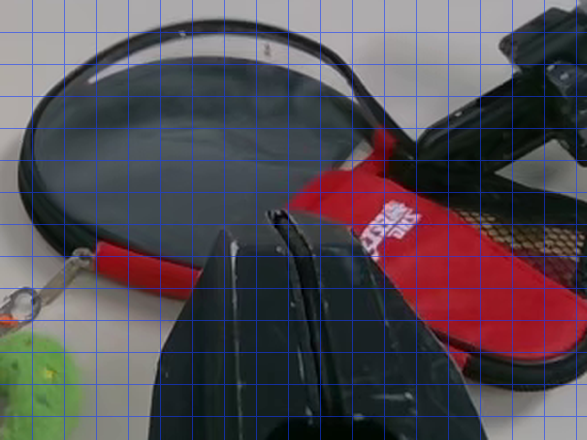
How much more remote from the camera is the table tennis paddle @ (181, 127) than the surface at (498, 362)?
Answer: The table tennis paddle @ (181, 127) sits 10.6 centimetres further back.
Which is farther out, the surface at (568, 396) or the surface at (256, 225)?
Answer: The farther one is the surface at (568, 396).
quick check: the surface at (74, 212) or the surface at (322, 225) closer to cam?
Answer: Looks like the surface at (322, 225).
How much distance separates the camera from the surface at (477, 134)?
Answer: About 30.1 centimetres.
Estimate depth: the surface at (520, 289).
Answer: Around 26.0 centimetres.
